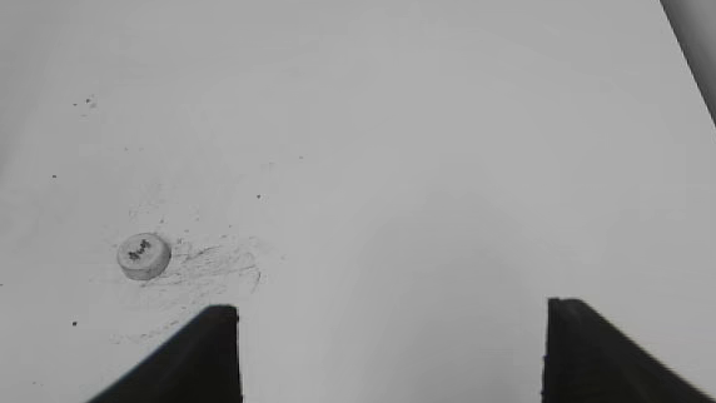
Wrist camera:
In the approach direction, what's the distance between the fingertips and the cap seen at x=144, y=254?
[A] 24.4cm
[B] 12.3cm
A
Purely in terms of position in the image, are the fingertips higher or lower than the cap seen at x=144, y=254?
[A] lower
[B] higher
A
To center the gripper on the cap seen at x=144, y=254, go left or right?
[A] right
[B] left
B
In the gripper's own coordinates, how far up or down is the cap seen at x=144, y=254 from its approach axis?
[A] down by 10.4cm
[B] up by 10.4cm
A
